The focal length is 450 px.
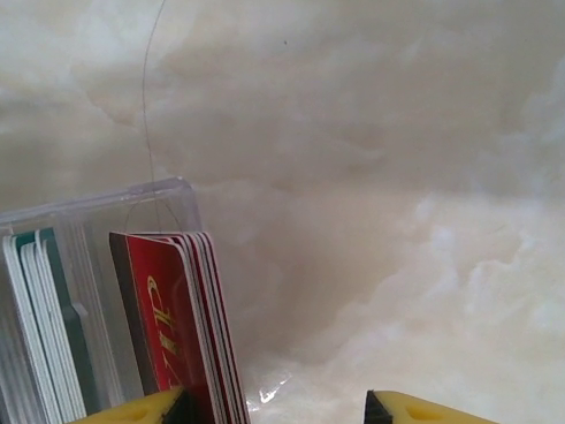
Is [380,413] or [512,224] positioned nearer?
[380,413]

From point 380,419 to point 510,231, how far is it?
0.318 ft

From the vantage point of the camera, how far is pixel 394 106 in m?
0.15

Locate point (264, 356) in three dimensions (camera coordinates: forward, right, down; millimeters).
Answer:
(159, -7, 52)

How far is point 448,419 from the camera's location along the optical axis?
0.240ft

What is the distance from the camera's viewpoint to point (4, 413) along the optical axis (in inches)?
4.40

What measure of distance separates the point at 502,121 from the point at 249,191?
0.279ft

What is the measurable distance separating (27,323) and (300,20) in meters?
0.12

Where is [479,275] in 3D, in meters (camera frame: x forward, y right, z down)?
(0.152, 0.066, 0.022)

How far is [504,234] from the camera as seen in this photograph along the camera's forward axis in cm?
15.0

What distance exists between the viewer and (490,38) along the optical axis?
146 millimetres

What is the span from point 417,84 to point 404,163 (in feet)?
0.08

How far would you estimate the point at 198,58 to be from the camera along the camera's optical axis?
5.97 inches

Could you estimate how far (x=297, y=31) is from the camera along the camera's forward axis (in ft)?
0.49

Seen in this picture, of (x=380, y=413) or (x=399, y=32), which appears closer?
(x=380, y=413)

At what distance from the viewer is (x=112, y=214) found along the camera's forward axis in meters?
0.16

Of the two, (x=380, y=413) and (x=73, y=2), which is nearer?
(x=380, y=413)

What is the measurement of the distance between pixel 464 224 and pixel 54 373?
0.438 feet

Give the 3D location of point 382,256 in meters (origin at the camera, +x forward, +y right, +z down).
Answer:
(0.153, 0.034, 0.015)

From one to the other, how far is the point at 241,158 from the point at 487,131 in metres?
0.08

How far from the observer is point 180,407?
8.3 centimetres
